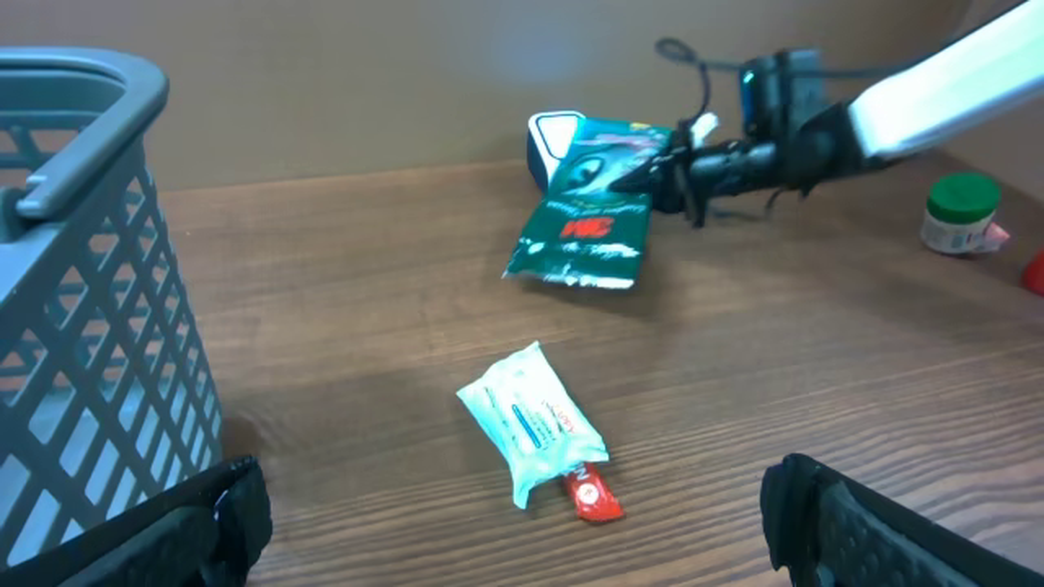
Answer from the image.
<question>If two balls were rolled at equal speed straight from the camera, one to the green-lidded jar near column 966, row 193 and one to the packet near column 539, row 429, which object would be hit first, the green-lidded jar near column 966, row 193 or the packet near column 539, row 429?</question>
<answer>the packet</answer>
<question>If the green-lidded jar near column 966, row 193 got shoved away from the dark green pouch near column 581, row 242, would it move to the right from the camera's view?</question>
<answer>yes</answer>
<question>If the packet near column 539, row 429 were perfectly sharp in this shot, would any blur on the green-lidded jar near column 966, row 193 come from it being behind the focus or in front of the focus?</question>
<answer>behind the focus</answer>
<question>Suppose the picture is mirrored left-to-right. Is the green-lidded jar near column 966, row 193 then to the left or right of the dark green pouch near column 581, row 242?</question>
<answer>left</answer>
